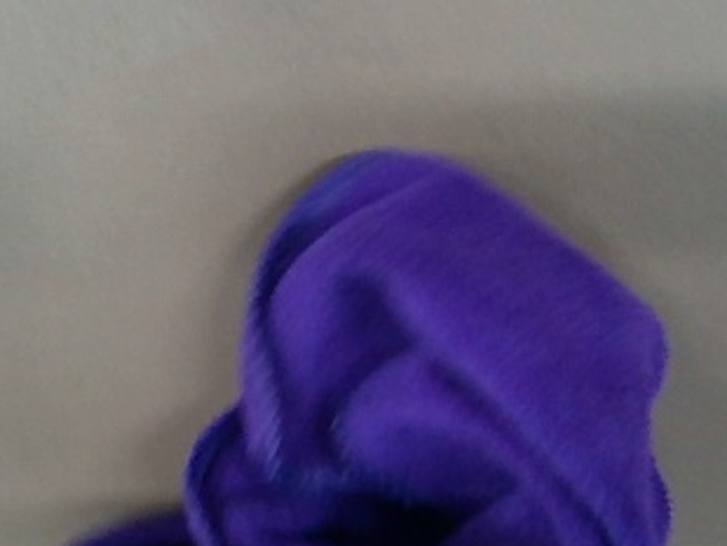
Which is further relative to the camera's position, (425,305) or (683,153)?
(683,153)

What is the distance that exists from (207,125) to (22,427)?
0.251 ft

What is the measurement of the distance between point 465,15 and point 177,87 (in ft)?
0.182

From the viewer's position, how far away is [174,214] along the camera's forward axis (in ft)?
0.589

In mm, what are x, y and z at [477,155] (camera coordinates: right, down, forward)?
(22, -22, 179)

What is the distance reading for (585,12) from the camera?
0.173 m

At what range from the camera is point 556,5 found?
17.2cm

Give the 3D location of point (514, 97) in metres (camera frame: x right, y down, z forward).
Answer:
(0.029, -0.033, 0.176)

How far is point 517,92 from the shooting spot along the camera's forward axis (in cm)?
17.6

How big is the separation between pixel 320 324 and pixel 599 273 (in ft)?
0.170

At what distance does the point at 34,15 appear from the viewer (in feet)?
0.555

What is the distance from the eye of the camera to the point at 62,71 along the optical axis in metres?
0.172

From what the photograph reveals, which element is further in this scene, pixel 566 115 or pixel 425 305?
pixel 566 115

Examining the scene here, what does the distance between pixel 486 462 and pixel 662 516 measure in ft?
0.142

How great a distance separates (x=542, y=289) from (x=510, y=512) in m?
0.040

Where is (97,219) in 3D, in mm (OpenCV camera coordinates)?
(-53, -11, 179)

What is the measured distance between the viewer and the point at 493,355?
6.02 inches

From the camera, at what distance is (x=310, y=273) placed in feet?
0.517

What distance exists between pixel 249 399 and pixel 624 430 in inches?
2.55

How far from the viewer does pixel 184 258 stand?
0.182 m

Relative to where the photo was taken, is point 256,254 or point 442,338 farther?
point 256,254
